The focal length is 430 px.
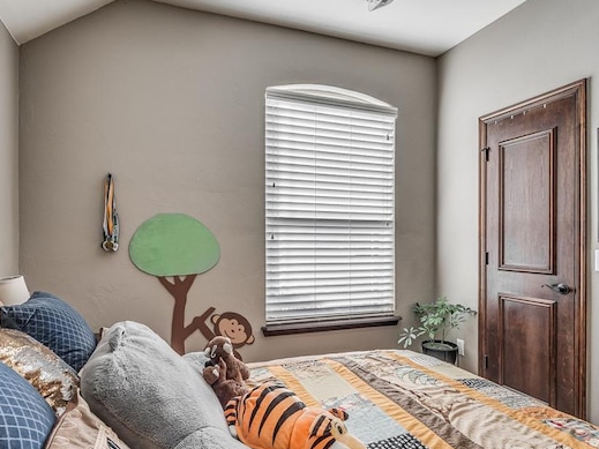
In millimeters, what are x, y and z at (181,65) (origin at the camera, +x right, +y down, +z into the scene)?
(-778, -1056, 2877)

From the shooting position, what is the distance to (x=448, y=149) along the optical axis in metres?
3.45

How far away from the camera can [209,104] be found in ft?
9.62

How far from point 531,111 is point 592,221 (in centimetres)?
82

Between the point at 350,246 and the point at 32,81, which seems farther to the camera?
the point at 350,246

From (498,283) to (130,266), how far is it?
2.47 metres

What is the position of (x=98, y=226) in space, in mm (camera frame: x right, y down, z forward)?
(-1236, 14, 2691)

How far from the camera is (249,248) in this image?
3.03m

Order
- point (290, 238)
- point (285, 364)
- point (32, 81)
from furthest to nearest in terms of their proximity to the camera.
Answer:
point (290, 238) > point (32, 81) > point (285, 364)

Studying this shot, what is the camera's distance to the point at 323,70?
323cm

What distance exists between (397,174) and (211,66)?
5.35 feet

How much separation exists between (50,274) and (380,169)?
240 cm

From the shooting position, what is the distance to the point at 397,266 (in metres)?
3.46

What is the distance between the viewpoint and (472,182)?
10.5 feet

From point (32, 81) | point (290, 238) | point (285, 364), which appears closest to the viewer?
point (285, 364)

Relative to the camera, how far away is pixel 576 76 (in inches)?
95.9

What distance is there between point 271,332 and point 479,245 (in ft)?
5.38

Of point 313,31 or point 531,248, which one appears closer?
point 531,248

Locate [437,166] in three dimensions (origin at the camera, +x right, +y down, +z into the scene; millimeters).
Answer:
(1162, -483, 3558)

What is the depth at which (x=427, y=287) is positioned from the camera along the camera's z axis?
3.54 meters

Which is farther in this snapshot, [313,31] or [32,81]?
[313,31]

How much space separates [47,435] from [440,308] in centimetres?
291

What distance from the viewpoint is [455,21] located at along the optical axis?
3009 mm
